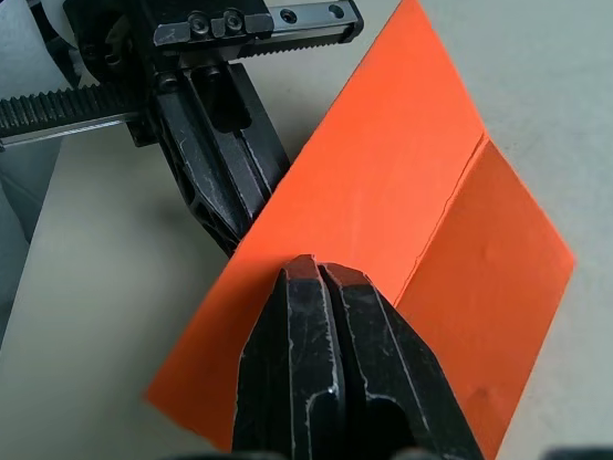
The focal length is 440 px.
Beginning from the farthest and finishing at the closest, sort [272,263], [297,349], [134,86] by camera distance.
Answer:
[134,86], [272,263], [297,349]

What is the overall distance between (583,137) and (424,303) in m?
0.096

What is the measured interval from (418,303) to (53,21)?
0.131 meters

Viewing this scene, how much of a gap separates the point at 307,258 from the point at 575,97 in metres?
0.135

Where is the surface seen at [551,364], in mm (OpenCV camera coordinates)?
(64, 35, 115)

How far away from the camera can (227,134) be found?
0.113 meters

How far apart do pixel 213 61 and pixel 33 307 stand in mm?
91

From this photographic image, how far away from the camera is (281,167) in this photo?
0.380 ft

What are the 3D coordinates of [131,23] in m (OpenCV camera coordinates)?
(-0.043, -0.051, 0.104)

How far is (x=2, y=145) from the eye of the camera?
0.354 feet

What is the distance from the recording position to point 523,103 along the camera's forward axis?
0.551 ft

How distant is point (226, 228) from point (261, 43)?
0.050m

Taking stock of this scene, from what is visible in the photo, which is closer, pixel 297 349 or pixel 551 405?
pixel 297 349

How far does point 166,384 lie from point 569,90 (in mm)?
177

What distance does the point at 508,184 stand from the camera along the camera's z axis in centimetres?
13.7

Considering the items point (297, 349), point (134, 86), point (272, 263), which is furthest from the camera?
point (134, 86)

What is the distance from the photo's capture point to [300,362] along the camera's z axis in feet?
0.199

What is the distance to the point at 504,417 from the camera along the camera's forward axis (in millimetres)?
107

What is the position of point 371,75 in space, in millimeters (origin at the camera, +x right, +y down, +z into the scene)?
(17, -40, 112)

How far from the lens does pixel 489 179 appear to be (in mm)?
136

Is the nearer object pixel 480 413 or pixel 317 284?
pixel 317 284

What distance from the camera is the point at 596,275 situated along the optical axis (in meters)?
0.127

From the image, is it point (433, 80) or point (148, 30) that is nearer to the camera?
point (148, 30)
